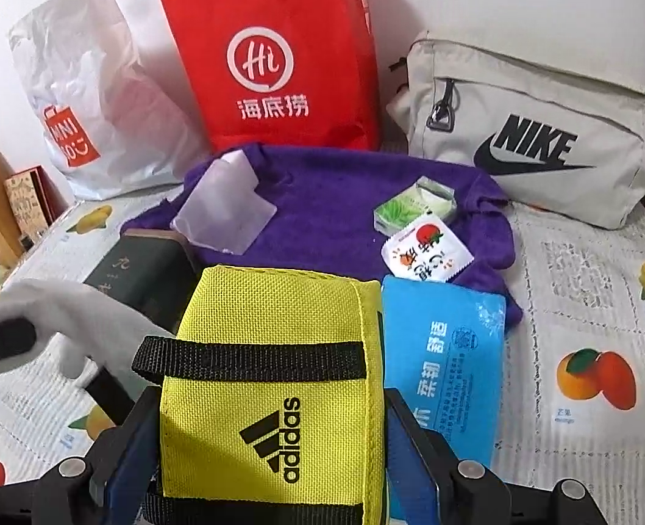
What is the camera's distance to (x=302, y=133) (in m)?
0.458

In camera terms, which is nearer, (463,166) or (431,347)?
(431,347)

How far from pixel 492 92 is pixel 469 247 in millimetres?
186

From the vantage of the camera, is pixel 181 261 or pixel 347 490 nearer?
pixel 347 490

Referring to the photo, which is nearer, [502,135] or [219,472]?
[219,472]

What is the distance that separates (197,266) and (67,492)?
29.1cm

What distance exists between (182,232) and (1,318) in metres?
0.214

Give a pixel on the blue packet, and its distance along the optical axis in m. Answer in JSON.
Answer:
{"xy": [444, 364], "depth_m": 0.197}

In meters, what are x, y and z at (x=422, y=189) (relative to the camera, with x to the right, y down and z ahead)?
(0.105, -0.076, 0.379)

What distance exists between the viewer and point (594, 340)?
254 millimetres

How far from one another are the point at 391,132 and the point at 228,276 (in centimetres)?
48.4

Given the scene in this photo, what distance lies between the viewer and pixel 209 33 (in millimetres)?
386

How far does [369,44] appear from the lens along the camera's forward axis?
0.419 metres

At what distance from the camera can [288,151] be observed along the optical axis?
1.537ft

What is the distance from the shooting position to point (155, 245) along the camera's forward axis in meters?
0.307

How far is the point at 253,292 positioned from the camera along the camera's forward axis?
0.104m

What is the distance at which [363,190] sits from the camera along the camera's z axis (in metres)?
0.433

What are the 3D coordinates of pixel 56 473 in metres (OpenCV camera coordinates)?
(-0.058, 0.046, 0.058)
